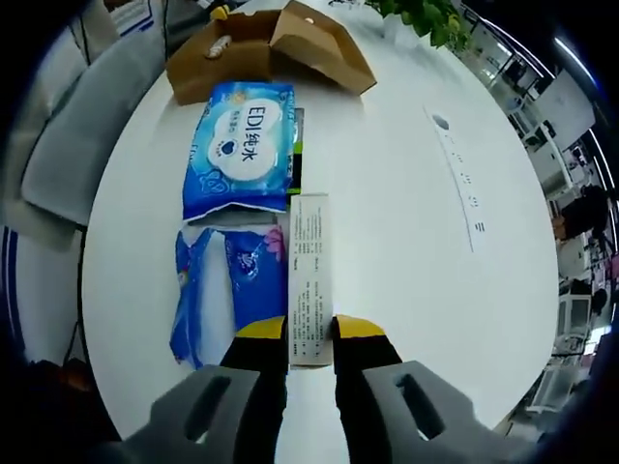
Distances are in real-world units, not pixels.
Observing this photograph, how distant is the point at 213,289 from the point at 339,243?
0.419ft

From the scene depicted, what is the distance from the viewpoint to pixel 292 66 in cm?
28.8

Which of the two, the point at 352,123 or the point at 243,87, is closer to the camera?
the point at 243,87

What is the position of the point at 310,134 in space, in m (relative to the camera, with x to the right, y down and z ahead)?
(0.001, -0.120, 0.241)

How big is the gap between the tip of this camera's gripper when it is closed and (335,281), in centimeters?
6.4

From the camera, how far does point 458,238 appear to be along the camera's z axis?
8.82 inches

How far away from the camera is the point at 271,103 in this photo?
199mm

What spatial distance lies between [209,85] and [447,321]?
0.452 m

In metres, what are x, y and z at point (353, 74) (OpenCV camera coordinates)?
(0.060, -0.214, 0.219)

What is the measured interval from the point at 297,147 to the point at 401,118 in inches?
7.67

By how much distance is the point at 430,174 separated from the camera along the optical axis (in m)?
0.248

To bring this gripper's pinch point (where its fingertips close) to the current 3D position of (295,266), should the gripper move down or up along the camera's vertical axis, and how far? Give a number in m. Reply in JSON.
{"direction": "up", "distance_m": 0.031}

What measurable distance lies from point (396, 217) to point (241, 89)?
0.244m

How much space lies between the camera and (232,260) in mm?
130

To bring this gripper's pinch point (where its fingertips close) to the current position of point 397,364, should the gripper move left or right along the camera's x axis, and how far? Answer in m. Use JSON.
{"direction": "right", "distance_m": 0.022}

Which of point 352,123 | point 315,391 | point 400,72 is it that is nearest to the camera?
point 315,391

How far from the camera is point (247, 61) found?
0.190m

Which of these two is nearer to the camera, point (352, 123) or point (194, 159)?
point (194, 159)

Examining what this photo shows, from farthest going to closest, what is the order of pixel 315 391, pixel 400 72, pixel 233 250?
pixel 400 72, pixel 315 391, pixel 233 250

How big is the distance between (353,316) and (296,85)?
1.106ft

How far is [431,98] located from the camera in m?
0.325

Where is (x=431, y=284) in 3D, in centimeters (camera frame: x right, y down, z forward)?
(14.2, 6.6, 20.1)

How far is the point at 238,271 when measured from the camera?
0.129 m

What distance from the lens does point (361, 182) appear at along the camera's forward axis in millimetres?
227

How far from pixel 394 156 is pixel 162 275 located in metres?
0.318

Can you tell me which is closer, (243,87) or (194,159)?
(194,159)

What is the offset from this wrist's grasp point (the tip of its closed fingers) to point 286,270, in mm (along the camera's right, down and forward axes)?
(-29, -24, 22)
